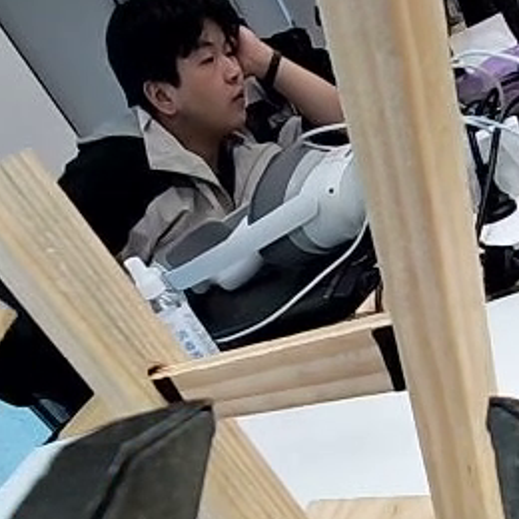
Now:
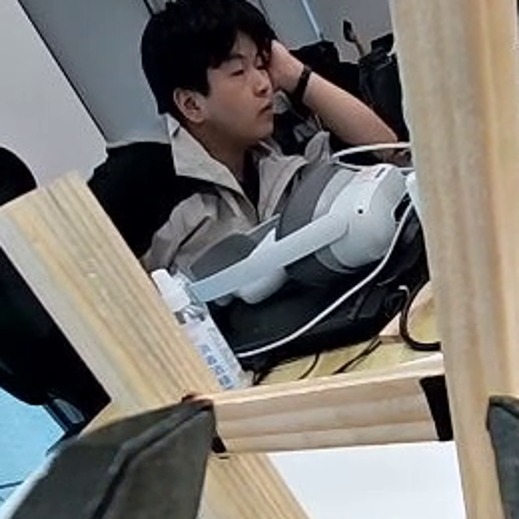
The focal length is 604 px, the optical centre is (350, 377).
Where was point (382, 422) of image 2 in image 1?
[339, 377]
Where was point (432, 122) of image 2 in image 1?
[355, 66]
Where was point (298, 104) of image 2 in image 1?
[271, 91]
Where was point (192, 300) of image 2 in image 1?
[168, 287]
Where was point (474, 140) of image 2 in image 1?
[396, 82]
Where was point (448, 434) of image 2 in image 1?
[401, 384]
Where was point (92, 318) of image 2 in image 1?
[53, 292]
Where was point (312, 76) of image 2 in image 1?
[282, 61]
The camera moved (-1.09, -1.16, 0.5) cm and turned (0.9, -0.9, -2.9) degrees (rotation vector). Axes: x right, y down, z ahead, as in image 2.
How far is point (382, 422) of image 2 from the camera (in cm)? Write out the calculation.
Match in image 1: (339, 377)
Lens distortion: small
With the camera's turn undone = (339, 377) rotated by (-0.9, 0.9, 2.9) degrees = (348, 386)
Shift in y = 386 - 422 = -36 px
Pixels from centre = 386 - 377 = 9 px
Depth = (focal length * move down - pixels from centre * move ahead) / shift = (604 * (-1.16) - 9 * 0.5) / (-36) = (-700.64 - 4.5) / (-36) = -705.14 / (-36) = 19.6 cm
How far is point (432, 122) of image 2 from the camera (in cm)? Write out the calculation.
Match in image 1: (355, 66)
Lens distortion: small
With the camera's turn undone = (355, 66) rotated by (-0.9, 0.9, 2.9) degrees = (380, 79)
Shift in x = 380 - 432 = -52 px
Pixels from centre = 380 - 350 = 30 px
Depth = (focal length * move right - pixels from centre * move ahead) / shift = (604 * (-1.09) - 30 * 0.5) / (-52) = (-658.36 - 15) / (-52) = -673.36 / (-52) = 12.9 cm
